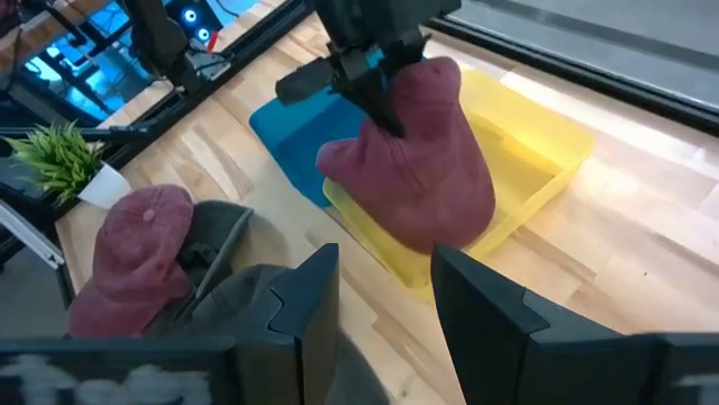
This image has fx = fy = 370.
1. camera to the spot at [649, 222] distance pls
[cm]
Approximately 38.2 cm.
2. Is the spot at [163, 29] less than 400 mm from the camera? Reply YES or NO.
NO.
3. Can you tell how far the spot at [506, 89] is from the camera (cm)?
Approximately 48.5 cm.
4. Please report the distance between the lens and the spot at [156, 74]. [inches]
Approximately 26.3 in.
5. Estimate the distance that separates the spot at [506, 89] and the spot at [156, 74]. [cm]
Approximately 60.1 cm.
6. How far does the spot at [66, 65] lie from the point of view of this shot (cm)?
Approximately 253.1 cm.
